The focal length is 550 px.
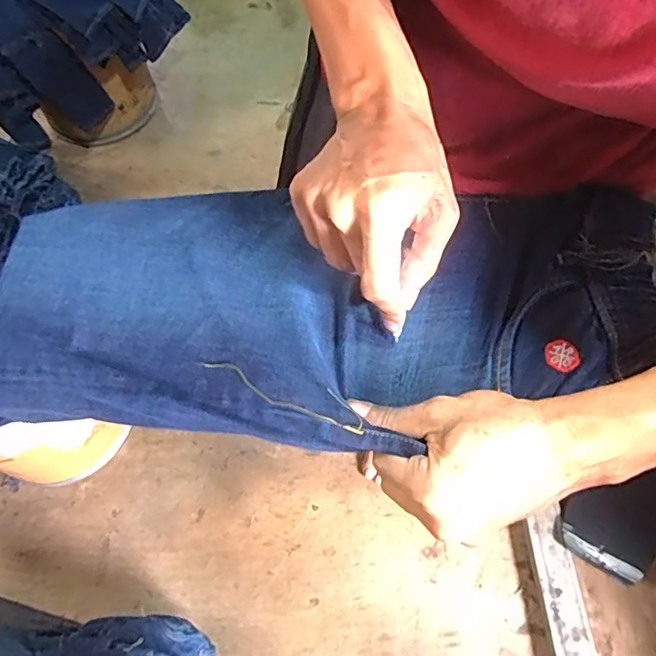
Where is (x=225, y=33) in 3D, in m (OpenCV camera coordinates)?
(-0.404, -1.158, 2.145)

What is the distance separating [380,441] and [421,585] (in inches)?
35.92

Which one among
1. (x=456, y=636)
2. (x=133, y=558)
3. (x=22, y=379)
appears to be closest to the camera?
(x=22, y=379)

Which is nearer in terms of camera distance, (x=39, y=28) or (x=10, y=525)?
(x=10, y=525)

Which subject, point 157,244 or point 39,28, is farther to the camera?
point 39,28

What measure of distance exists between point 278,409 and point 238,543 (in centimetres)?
93.6

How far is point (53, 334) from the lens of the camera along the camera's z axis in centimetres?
39.3

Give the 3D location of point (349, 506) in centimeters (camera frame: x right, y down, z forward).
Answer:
(4.7, 38.9, 119.9)

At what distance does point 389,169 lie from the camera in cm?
31.5

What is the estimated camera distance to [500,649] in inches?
41.67

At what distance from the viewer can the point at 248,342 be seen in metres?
0.378

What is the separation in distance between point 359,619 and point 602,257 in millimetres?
964

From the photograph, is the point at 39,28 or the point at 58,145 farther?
the point at 58,145

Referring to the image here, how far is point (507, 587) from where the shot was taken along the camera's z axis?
1.103 m

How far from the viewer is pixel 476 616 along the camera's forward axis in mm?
1086

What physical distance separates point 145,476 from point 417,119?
3.751 feet

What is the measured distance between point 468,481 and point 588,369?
0.350 feet

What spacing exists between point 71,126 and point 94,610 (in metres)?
1.406

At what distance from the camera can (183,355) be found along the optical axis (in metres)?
0.380

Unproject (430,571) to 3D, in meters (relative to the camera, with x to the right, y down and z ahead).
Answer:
(0.209, 0.498, 1.125)

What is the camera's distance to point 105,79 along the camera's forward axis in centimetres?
165.7

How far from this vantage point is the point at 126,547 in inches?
47.18

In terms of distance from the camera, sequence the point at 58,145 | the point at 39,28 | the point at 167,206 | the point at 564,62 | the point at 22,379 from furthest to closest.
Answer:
the point at 58,145 → the point at 39,28 → the point at 167,206 → the point at 22,379 → the point at 564,62
